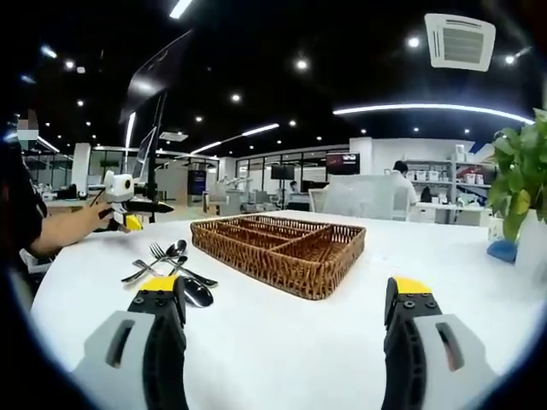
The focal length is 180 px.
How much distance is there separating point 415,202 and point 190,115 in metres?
4.966

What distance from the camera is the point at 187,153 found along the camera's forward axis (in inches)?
208.51

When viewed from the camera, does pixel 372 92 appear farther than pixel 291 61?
Yes

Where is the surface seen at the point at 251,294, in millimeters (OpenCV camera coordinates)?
(-45, 137, 231)

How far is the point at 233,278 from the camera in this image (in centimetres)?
27.2

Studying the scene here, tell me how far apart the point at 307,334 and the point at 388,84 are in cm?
352.4

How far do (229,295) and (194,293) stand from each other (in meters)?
0.051

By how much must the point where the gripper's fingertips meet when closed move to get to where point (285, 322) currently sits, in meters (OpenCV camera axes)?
(-0.008, 0.085, 0.043)

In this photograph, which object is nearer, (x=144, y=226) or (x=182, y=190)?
(x=144, y=226)

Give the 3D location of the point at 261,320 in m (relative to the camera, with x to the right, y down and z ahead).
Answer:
(-0.024, 0.139, 0.172)

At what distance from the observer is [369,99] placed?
2917mm

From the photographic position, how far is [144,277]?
20.8 centimetres

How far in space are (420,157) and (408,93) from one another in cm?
226.4

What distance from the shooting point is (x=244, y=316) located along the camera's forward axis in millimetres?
176

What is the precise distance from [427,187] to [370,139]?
2.184m

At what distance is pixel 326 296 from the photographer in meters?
0.222

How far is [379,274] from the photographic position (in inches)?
11.26

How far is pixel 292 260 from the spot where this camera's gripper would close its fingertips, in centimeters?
9.6

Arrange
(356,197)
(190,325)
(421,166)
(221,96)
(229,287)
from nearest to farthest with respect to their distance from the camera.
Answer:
1. (190,325)
2. (229,287)
3. (356,197)
4. (221,96)
5. (421,166)

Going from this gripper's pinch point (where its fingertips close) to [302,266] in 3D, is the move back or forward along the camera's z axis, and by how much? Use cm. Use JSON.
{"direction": "forward", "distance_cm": 8.5}

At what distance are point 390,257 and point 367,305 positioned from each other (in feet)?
0.727

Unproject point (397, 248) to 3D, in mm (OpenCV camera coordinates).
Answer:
(323, 139, 427)

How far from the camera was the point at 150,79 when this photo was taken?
2044 millimetres

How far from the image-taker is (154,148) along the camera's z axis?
69.4 centimetres

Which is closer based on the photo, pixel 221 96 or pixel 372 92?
pixel 372 92

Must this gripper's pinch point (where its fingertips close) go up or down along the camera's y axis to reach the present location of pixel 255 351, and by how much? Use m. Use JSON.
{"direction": "down", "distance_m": 0.085}

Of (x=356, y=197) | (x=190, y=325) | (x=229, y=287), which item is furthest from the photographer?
(x=356, y=197)
